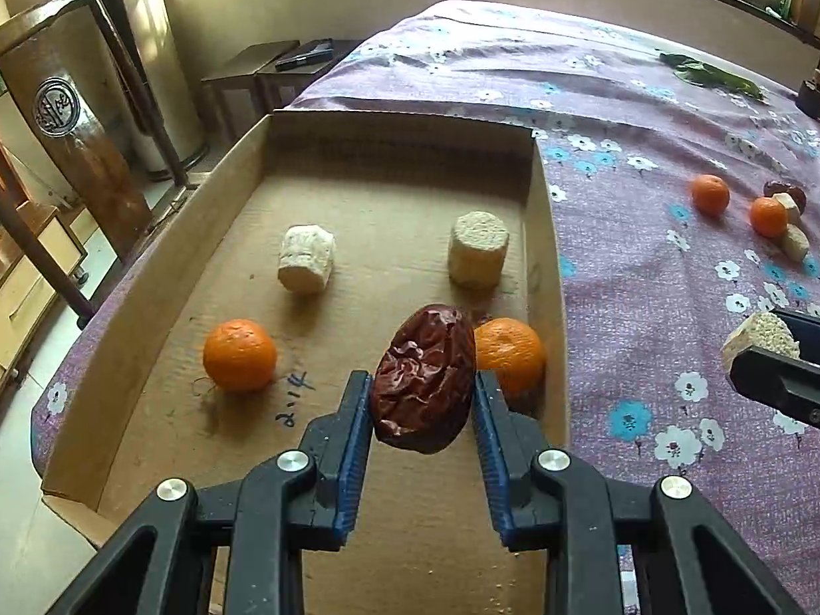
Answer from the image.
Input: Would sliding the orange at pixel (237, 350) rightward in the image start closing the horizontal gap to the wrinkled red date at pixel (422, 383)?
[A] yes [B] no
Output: A
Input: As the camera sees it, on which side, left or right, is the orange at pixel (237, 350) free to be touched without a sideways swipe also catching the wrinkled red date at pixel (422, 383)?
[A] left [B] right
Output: A
